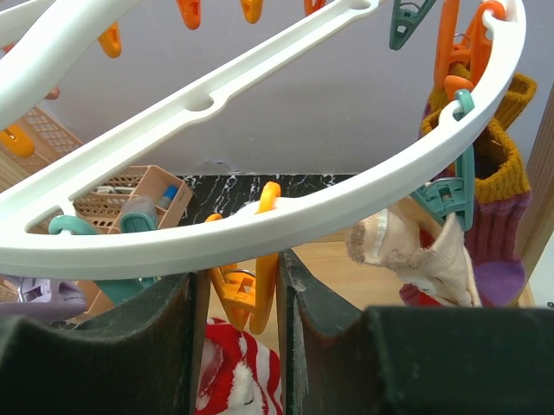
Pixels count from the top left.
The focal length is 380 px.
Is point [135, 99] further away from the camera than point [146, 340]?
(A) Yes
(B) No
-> (A) Yes
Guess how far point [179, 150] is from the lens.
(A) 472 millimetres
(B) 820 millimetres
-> (B) 820 millimetres
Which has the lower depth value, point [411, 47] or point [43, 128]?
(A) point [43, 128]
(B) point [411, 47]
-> (B) point [411, 47]
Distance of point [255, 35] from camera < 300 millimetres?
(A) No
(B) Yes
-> (A) No
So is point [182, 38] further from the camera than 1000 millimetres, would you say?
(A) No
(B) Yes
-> (A) No
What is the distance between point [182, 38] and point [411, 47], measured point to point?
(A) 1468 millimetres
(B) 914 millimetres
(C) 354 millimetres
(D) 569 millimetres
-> (C) 354 millimetres
